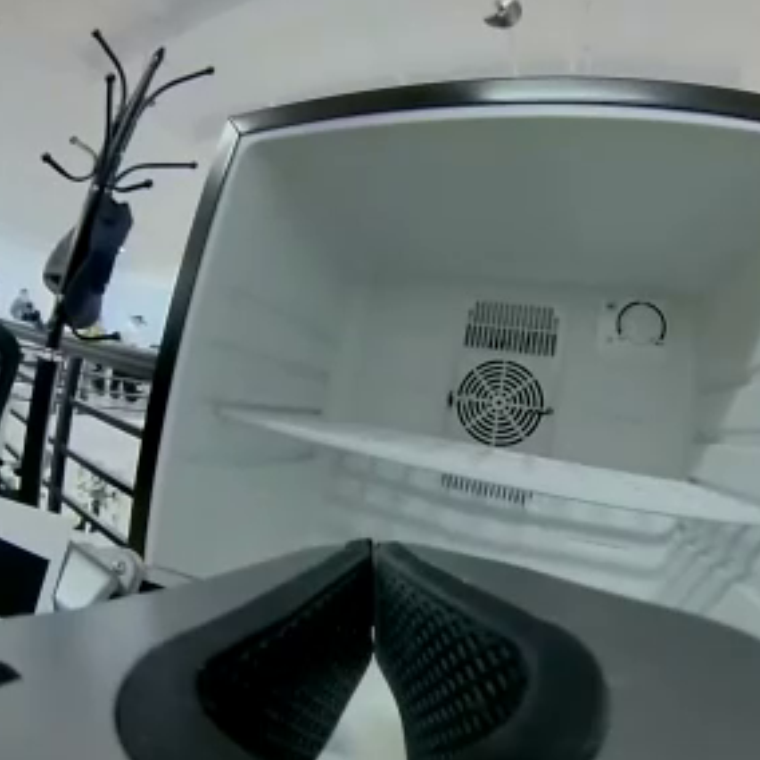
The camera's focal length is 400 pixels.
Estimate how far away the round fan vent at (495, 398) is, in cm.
40.0
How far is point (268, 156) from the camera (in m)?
0.303
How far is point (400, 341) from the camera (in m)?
0.449
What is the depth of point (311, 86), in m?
3.476
